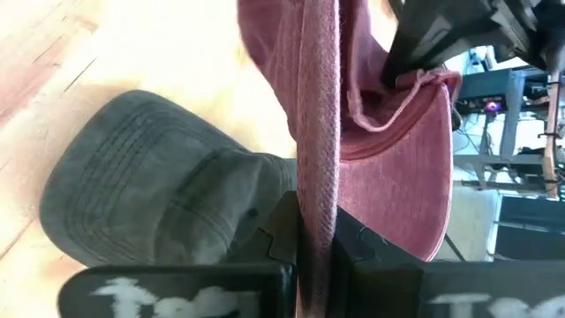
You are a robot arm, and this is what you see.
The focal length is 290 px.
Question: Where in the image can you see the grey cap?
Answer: 168,194

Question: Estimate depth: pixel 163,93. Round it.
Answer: Around 0.25 meters

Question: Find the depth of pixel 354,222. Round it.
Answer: Around 0.08 meters

